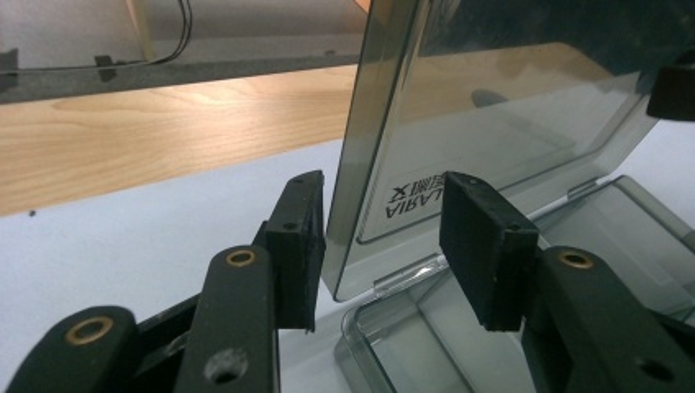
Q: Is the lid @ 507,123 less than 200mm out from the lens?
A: Yes.
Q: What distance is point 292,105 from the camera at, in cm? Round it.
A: 27
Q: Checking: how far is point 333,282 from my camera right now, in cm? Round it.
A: 12
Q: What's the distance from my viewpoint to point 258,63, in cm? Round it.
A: 143
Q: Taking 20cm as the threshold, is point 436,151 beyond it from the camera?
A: No.
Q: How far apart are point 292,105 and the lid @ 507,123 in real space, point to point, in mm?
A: 185
